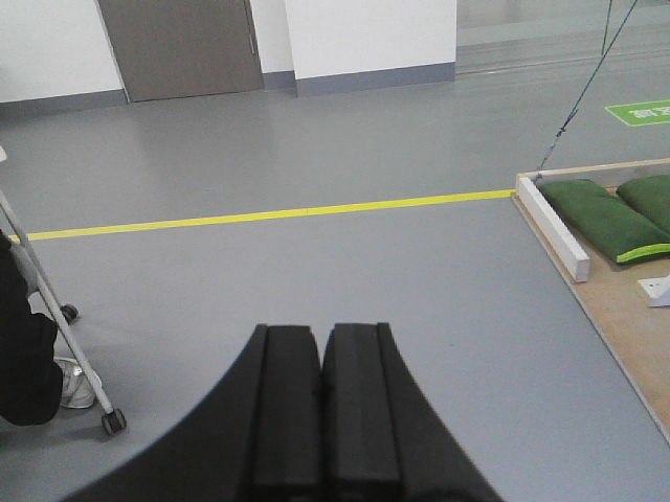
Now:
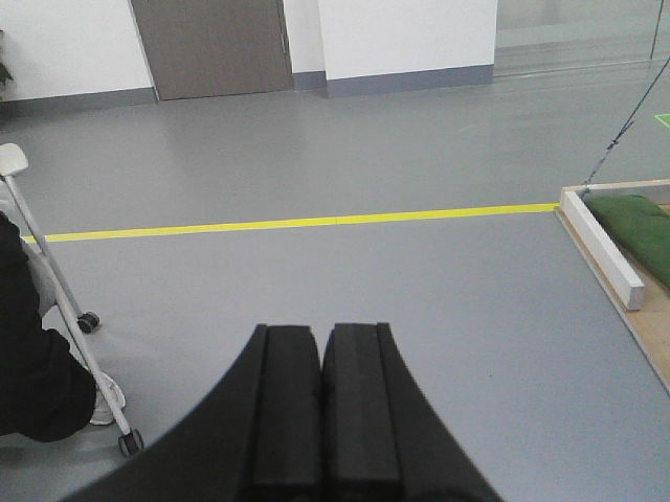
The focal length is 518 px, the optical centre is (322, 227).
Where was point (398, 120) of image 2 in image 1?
[365, 117]
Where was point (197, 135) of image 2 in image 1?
[169, 135]
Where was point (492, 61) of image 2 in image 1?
[454, 59]
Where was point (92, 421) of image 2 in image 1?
[74, 406]
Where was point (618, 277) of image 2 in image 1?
[566, 253]
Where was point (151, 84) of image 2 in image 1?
[121, 86]
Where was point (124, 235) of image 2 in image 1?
[99, 232]
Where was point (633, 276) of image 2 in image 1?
[580, 251]
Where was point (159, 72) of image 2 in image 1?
[129, 74]
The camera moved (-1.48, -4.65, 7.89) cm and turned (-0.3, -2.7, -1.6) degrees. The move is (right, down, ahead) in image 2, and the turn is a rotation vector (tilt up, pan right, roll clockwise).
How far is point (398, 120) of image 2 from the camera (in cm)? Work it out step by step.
In image 1: (365, 117)
Lens distortion: small
Corrected for the turn = (365, 117) rotated by (0.3, 2.7, 1.6) degrees = (393, 115)
Shift in x = 393 - 398 = -5 px, too small to triangulate
Depth by eye ≈ 268.4 cm
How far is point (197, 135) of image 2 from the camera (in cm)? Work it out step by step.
In image 1: (169, 135)
Lens distortion: small
Corrected for the turn = (169, 135) rotated by (0.3, 2.7, 1.6) degrees = (198, 130)
Shift in y = 130 - 135 = -5 px, too small to triangulate
Depth by eye ≈ 286.5 cm
